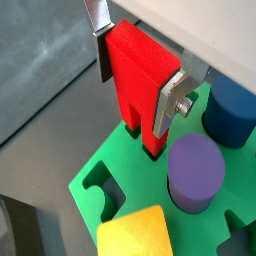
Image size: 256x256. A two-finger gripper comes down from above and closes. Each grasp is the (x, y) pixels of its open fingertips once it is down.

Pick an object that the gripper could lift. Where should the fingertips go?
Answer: [[159, 164], [229, 195]]

